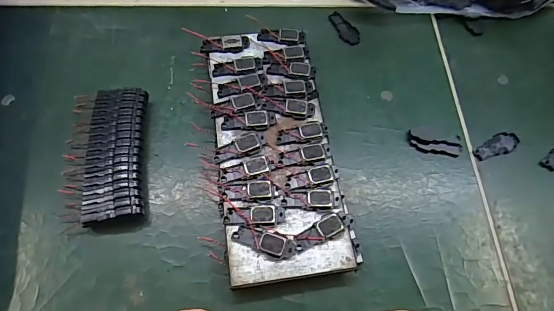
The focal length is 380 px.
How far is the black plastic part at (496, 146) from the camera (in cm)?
30.0
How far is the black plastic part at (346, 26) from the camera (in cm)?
34.6
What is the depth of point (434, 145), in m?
0.293
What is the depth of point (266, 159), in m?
0.272
